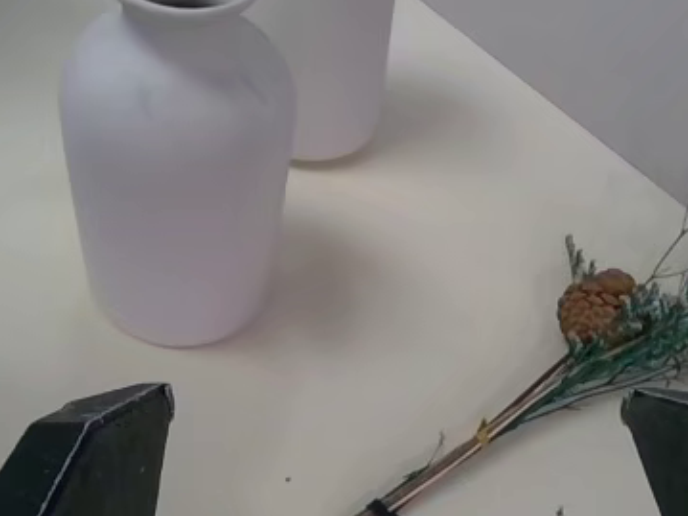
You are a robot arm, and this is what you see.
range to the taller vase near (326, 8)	0.340 m.
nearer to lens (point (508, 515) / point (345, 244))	Point (508, 515).
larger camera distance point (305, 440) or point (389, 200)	Point (389, 200).
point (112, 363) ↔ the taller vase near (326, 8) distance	0.177 m.
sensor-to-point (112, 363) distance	0.291 m.
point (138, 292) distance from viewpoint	0.286 m.
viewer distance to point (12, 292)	0.302 m.
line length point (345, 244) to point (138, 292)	0.114 m.
